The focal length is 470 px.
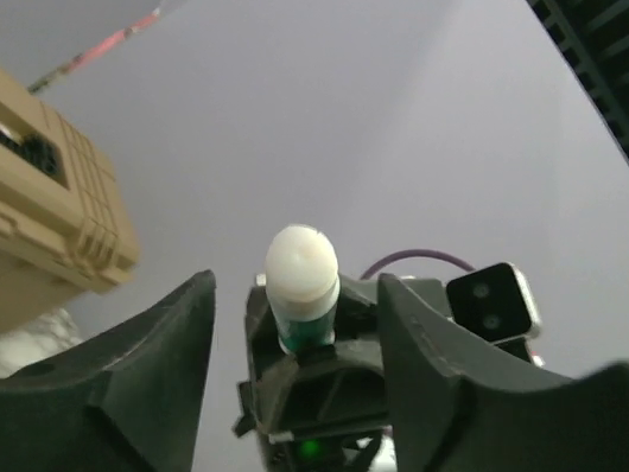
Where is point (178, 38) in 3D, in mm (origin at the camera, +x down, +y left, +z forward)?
(-350, 241, 813)

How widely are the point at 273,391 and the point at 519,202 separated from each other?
2.345 ft

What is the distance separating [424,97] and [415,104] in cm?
1.9

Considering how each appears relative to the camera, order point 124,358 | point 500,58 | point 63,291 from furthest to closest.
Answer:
point 500,58
point 63,291
point 124,358

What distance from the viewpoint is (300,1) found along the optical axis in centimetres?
79.9

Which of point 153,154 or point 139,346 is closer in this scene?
point 139,346

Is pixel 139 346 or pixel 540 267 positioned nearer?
pixel 139 346

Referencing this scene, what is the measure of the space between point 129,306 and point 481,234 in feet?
2.05

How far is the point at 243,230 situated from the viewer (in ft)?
2.67

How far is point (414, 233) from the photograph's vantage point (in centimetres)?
79.7

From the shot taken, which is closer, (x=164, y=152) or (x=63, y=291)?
(x=63, y=291)

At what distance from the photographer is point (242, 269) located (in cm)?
81.5

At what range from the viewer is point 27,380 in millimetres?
66

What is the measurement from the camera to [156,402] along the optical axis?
93 millimetres

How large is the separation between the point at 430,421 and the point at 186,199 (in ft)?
2.56

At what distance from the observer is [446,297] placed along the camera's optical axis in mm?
255

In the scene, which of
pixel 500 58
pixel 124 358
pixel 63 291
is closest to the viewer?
pixel 124 358

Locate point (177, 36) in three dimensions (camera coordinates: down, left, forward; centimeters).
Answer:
(-35.5, 24.3, 81.4)

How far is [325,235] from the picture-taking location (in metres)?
0.81

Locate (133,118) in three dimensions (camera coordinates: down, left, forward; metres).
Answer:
(-0.210, 0.322, 0.821)

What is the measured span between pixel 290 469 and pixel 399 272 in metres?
0.53

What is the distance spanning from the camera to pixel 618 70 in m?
2.37

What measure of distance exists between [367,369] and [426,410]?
0.10 meters
